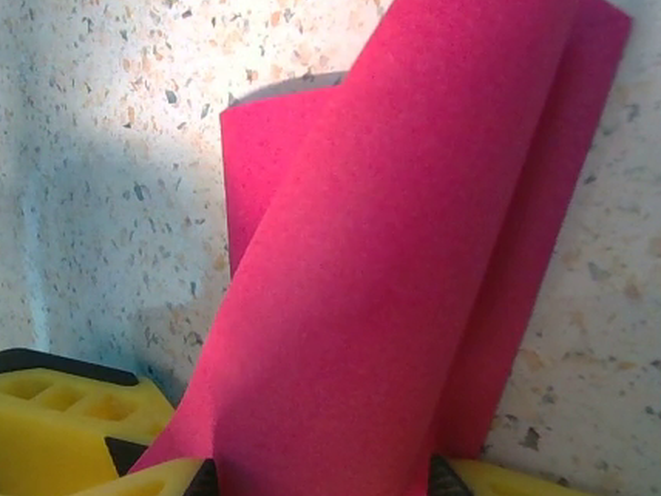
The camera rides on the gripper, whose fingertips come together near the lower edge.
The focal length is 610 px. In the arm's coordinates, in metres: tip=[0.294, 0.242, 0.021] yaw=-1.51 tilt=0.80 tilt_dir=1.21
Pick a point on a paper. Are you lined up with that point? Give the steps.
Paper: pixel (403, 203)
Spot straight below the gripper: (324, 488)
Offset right in the picture ≈ 0.016 m
Offset up in the picture ≈ 0.044 m
Picture right, in the arm's axes = (cos(yaw), sin(yaw)) = (cos(-1.51), sin(-1.51)) = (0.061, -0.998)
Picture up, in the arm's axes = (-sin(yaw), cos(yaw)) = (0.998, 0.061)
Move = offset right * picture right + offset up * picture up = 0.016 * (0.061, -0.998) + 0.044 * (0.998, 0.061) = (0.045, -0.013) m
New position = tip + move = (0.294, 0.242) + (0.045, -0.013) = (0.339, 0.229) m
Length of the move = sqrt(0.045^2 + (-0.013)^2) = 0.047 m
Lined up (within 0.02 m)? 0.047 >= 0.02, so no
